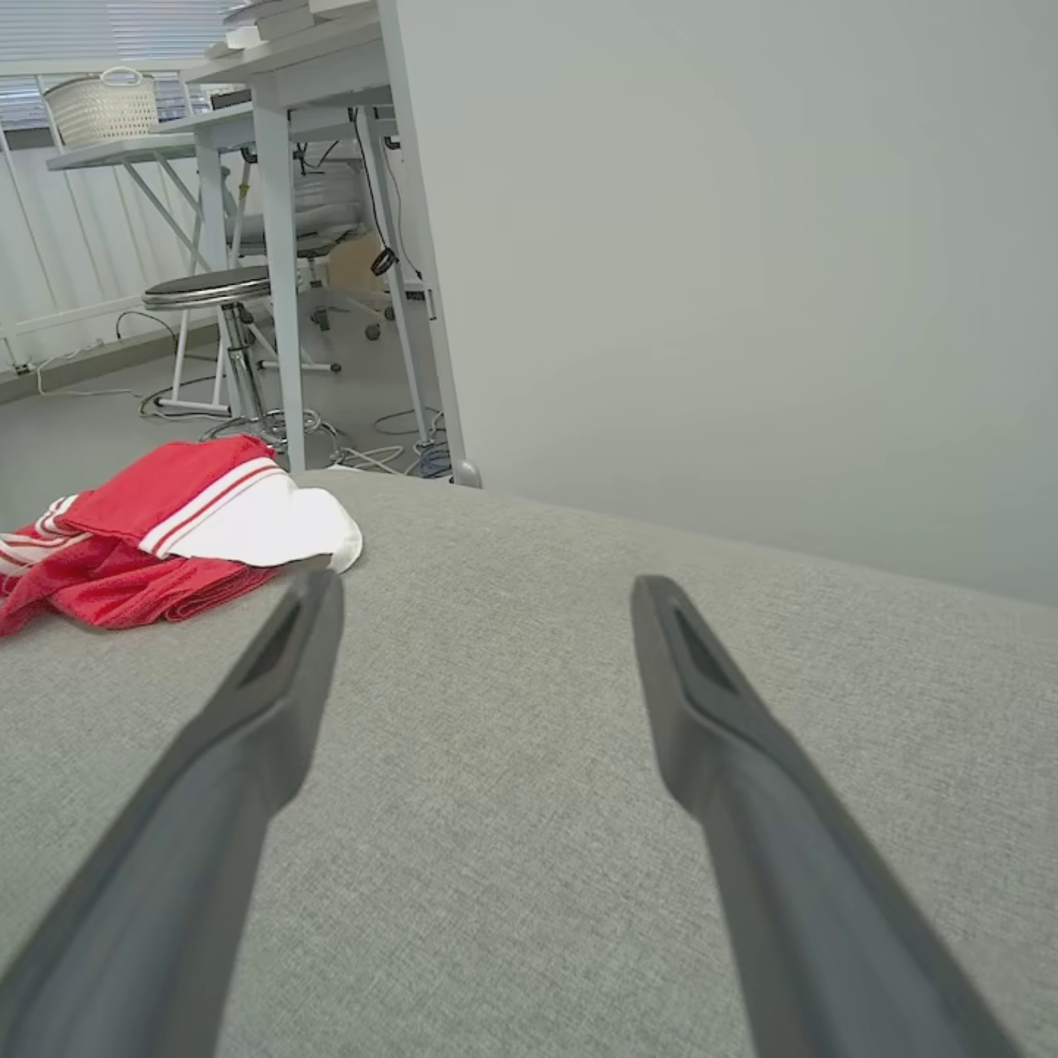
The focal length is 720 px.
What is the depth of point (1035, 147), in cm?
41.9
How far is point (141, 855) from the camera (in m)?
0.064
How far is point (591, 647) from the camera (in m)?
0.342
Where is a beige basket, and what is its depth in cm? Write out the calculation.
Location: (100, 105)
Opposite edges: (50, 114), (156, 96)
Size in pixels = √((156 - 50)² + (114 - 96)²) = 108 px
Actual size ≈ 28.3 cm
Distance = focal length × actual size / size in pixels = 720 × 28.3 / 108 = 188.7 cm
